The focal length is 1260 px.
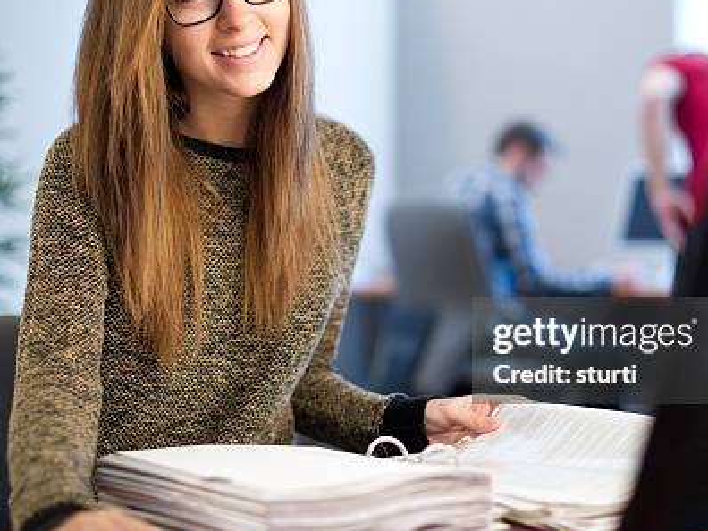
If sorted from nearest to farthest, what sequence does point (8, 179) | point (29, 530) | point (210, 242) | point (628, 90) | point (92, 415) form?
point (29, 530) < point (92, 415) < point (210, 242) < point (8, 179) < point (628, 90)

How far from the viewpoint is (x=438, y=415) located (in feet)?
4.36

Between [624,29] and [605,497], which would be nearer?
[605,497]

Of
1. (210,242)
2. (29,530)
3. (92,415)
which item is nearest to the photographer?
(29,530)

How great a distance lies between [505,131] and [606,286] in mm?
1209

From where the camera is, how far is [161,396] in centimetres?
135

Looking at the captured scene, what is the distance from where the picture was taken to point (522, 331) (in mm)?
969

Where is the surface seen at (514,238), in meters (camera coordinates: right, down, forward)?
(0.67, -0.11, 5.29)

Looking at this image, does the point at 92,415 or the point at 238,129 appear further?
the point at 238,129

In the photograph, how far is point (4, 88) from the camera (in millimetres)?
4551

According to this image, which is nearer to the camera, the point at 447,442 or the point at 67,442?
the point at 67,442

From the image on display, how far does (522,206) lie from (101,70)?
4.21 m

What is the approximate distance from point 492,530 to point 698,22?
570 centimetres

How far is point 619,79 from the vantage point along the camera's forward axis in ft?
21.0

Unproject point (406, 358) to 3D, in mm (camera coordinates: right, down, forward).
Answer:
(225, 396, 5386)

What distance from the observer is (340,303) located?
1.57 meters

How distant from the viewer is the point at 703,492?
0.71 meters

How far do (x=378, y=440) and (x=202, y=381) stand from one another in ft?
0.70

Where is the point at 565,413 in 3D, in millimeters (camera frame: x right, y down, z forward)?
(214, 150, 1275)

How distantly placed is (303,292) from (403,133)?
18.8 ft

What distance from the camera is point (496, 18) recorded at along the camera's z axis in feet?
22.4

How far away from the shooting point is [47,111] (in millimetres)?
4742

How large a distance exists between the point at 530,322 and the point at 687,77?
7.95 ft
